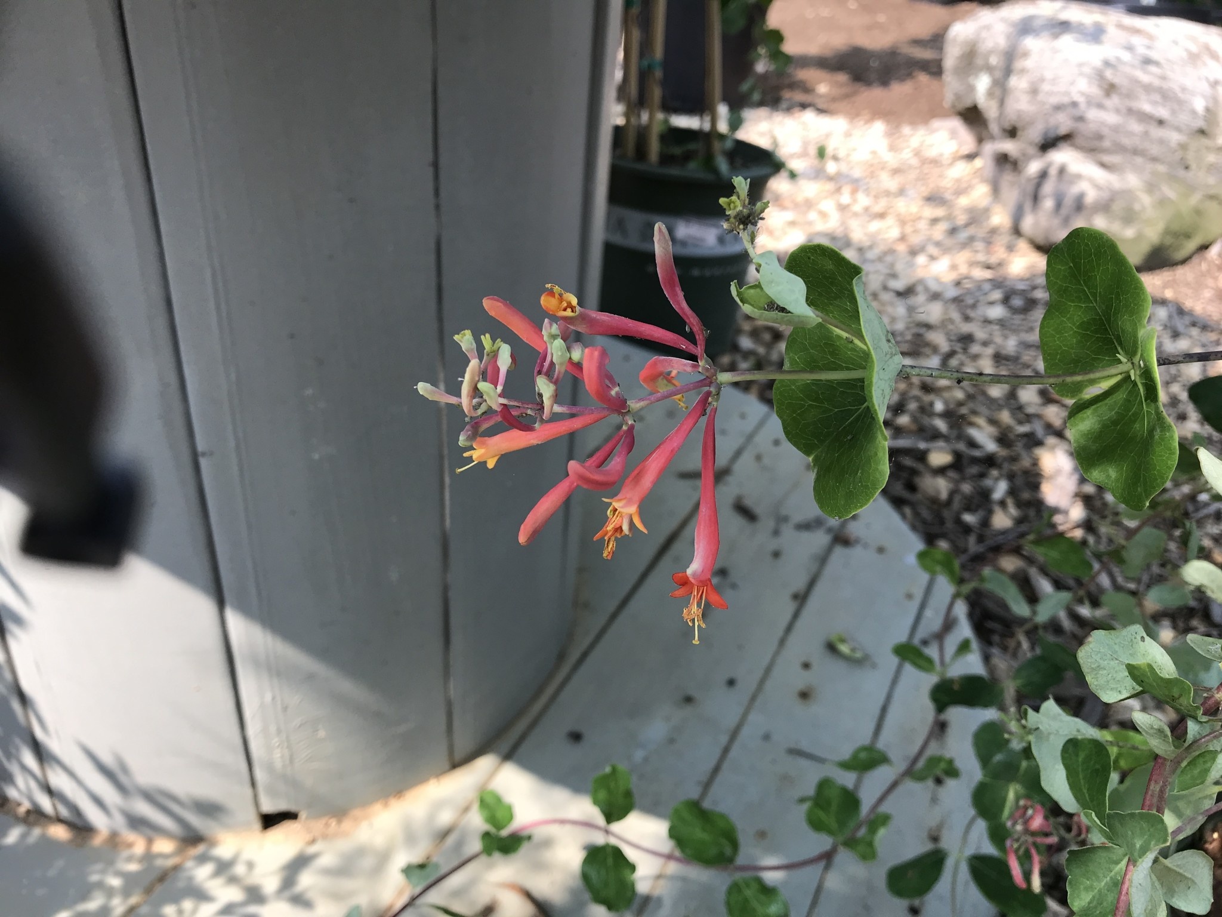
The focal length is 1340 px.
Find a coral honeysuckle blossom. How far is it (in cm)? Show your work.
Position in the image: (611, 403)
Edges: (494, 297), (725, 605)
Size in pixels = √((725 - 494)² + (605 - 297)²) = 385 px
True size ≈ 7.3 cm
Distance = focal length · true size / size in pixels = 1340 · 7.3 / 385 = 25.4 cm
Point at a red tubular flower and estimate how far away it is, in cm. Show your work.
Position in the image: (703, 539)
Edges: (696, 642), (715, 405)
Size in pixels = √((715 - 696)² + (642 - 405)²) = 238 px
True size ≈ 4.9 cm
Distance = focal length · true size / size in pixels = 1340 · 4.9 / 238 = 27.6 cm
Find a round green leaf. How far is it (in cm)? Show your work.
Position in the image: (846, 401)
Edges: (829, 247), (846, 516)
Size in pixels = √((846 - 829)² + (516 - 247)²) = 270 px
True size ≈ 5.8 cm
Distance = focal length · true size / size in pixels = 1340 · 5.8 / 270 = 28.8 cm
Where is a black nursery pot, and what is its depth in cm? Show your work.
Position in the image: (687, 239)
Edges: (655, 348), (694, 131)
Size in pixels = √((694 - 655)² + (348 - 131)²) = 220 px
True size ≈ 21.1 cm
Distance = focal length · true size / size in pixels = 1340 · 21.1 / 220 = 128.5 cm
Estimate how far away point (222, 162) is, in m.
0.459
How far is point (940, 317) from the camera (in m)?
1.555
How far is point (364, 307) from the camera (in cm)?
52.1
